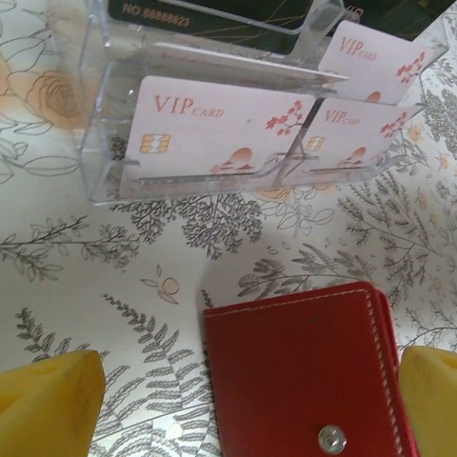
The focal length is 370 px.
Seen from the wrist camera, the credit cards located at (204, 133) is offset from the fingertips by 19 mm to the left.
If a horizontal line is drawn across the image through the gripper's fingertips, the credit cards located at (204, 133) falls above it.
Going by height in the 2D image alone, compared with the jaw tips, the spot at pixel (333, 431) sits lower.
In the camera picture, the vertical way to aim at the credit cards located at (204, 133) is up.
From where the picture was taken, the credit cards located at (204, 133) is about 154 mm away.
